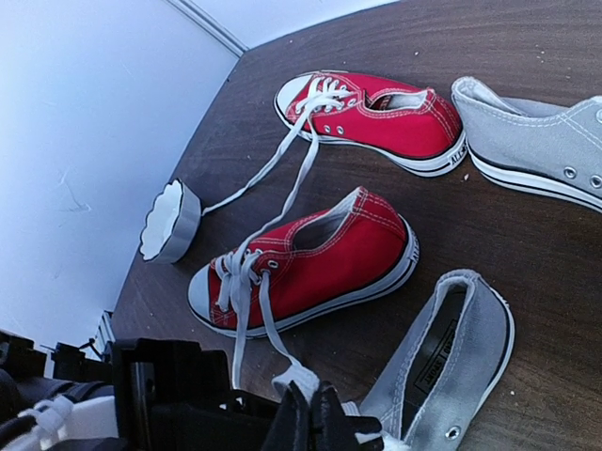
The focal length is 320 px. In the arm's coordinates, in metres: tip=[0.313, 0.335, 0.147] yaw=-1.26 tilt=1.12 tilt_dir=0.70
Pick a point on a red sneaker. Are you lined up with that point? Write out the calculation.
Red sneaker: pixel (402, 121)
Going straight down, the gripper lands at: (402, 392)
Error right in the picture ≈ 0.032 m
Error up in the picture ≈ 0.171 m
Picture right, in the arm's axes = (cos(yaw), sin(yaw)) = (cos(-1.26), sin(-1.26)) = (0.306, -0.952)
Picture up, in the arm's axes = (-sin(yaw), cos(yaw)) = (0.952, 0.306)
Move = error right * picture right + error up * picture up = 0.032 * (0.306, -0.952) + 0.171 * (0.952, 0.306) = (0.173, 0.022) m
Target = tip + move = (0.313, 0.335) + (0.173, 0.022) = (0.486, 0.357) m
Distance to move = sqrt(0.173^2 + 0.022^2) = 0.174 m
Lined up (within 0.02 m)? 0.174 >= 0.02, so no
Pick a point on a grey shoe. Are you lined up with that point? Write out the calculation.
Grey shoe: pixel (538, 147)
Going straight down, the gripper lands at: (402, 392)
Error right in the picture ≈ 0.108 m
Error up in the picture ≈ 0.110 m
Picture right, in the arm's axes = (cos(yaw), sin(yaw)) = (cos(-1.26), sin(-1.26)) = (0.306, -0.952)
Picture up, in the arm's axes = (-sin(yaw), cos(yaw)) = (0.952, 0.306)
Move = error right * picture right + error up * picture up = 0.108 * (0.306, -0.952) + 0.110 * (0.952, 0.306) = (0.138, -0.069) m
Target = tip + move = (0.313, 0.335) + (0.138, -0.069) = (0.451, 0.266) m
Distance to move = sqrt(0.138^2 + (-0.069)^2) = 0.154 m
Lined up (within 0.02 m)? 0.154 >= 0.02, so no
